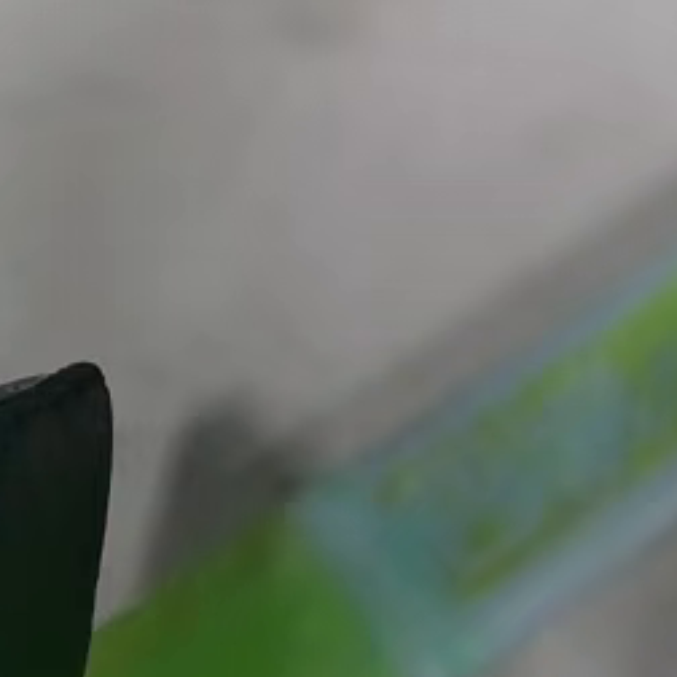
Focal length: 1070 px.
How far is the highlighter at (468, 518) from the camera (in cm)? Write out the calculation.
Actual size: about 2.2 cm
Edges: (407, 436), (537, 611)
Size in pixels = sqrt((537 - 407)^2 + (611 - 436)^2) = 218 px
Depth = focal length * actual size / size in pixels = 1070 * 2.2 / 218 = 10.8 cm
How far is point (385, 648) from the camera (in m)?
0.107
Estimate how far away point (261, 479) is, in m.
0.121
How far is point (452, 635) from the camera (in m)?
0.108
